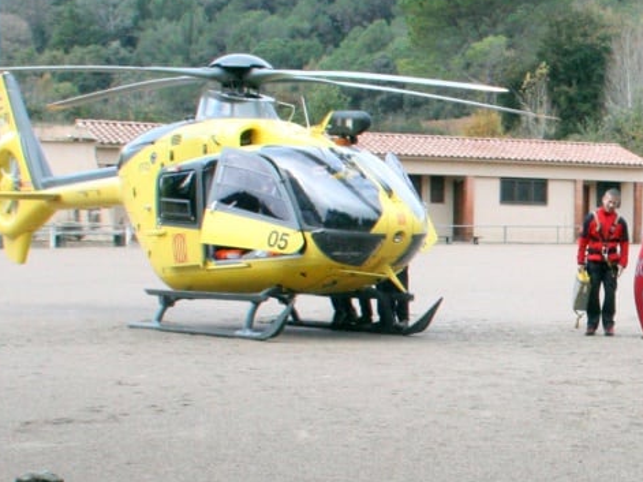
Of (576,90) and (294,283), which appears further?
(576,90)

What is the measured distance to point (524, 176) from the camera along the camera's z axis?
181 feet

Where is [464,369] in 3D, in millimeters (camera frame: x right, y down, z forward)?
(1366, 1223, 12523)

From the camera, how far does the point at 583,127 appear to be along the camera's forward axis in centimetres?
7072

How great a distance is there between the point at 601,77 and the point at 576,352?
60897 mm

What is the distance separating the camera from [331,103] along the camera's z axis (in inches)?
2720

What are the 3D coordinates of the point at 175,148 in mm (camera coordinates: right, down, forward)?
(-1894, -1206, 17185)

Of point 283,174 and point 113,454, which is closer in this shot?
point 113,454

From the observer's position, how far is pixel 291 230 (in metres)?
15.2

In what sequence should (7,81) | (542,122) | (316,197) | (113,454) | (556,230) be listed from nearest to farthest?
(113,454)
(316,197)
(7,81)
(556,230)
(542,122)

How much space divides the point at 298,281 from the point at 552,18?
62.1 meters

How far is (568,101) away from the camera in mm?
72473

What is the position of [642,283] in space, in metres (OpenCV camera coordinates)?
(0.73, 0.10, 2.95)

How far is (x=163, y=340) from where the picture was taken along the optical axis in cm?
1553

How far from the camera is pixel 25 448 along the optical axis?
8.51 metres

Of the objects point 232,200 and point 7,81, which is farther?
point 7,81

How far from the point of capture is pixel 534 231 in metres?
55.1

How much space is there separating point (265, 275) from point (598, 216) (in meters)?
4.10

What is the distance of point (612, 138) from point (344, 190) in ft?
179

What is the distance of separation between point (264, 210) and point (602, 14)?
205 feet

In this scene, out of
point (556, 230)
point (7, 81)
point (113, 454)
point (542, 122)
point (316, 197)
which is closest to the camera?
point (113, 454)

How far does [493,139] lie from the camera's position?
186ft

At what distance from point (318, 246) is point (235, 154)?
6.12 ft
